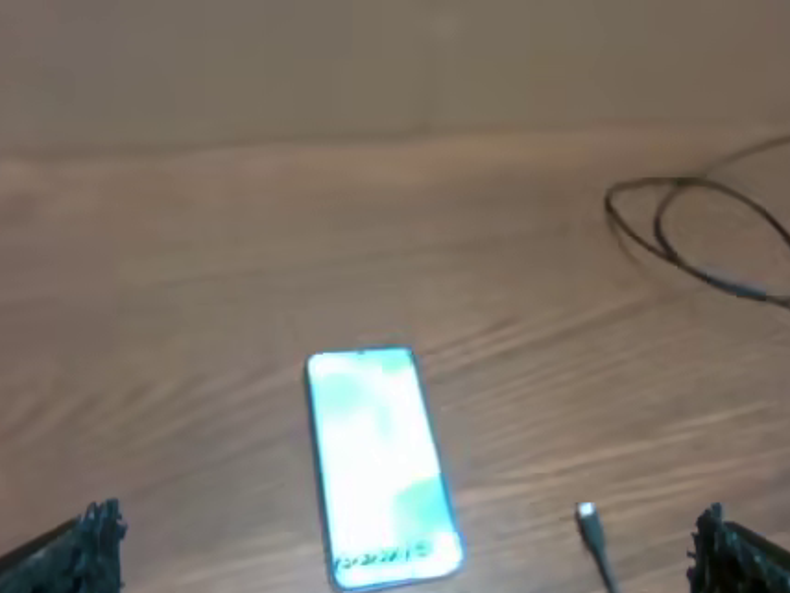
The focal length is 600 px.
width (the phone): 7.6 centimeters.
